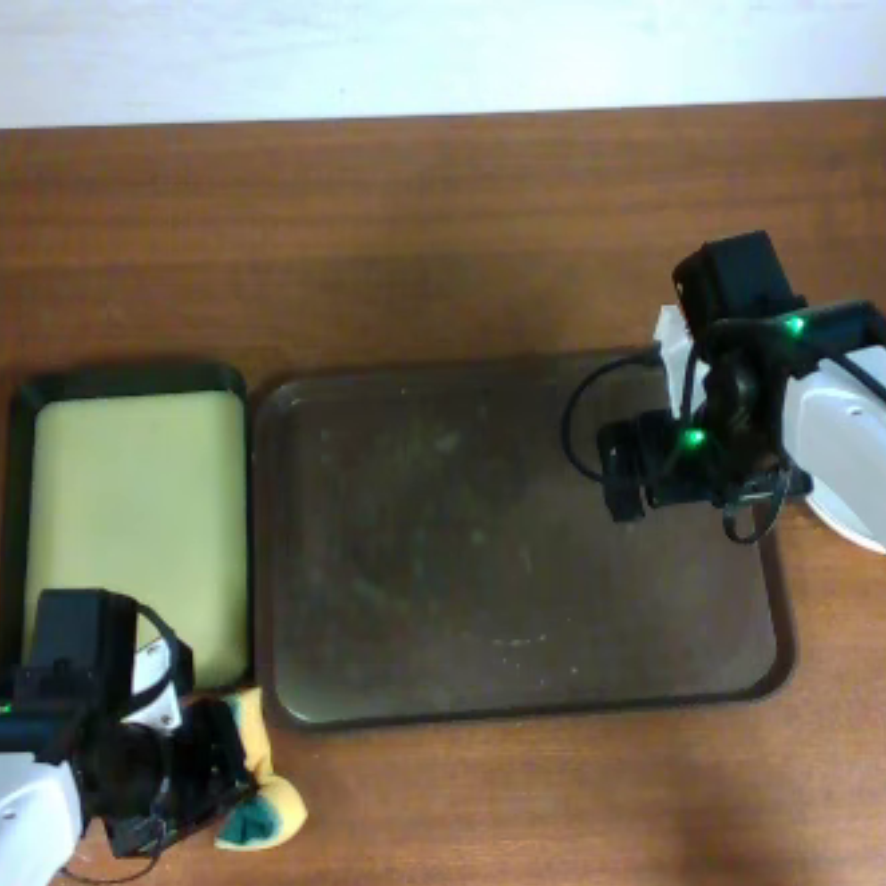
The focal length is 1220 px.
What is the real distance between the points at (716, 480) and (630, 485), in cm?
5.8
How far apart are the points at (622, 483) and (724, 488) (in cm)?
6.6
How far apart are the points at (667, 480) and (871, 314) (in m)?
0.195
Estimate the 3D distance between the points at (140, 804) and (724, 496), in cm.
41.1
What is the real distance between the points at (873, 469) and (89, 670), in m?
0.428
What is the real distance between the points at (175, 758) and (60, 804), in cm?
16.6
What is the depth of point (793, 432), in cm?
62.1
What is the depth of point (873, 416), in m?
0.574
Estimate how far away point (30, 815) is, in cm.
56.0
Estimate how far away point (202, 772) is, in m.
0.767
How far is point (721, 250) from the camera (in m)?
0.706
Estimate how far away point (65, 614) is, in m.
0.693
